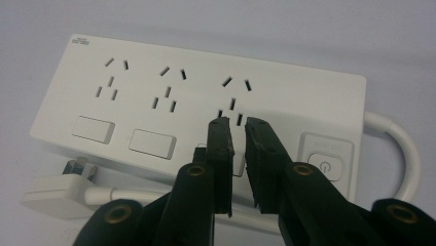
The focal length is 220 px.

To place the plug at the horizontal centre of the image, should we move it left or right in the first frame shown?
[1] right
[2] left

1

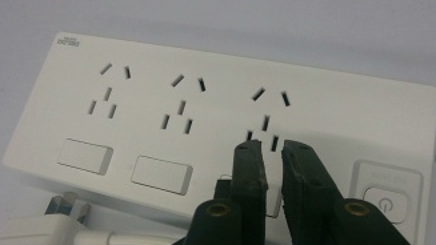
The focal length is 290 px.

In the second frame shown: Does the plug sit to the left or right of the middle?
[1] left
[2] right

1

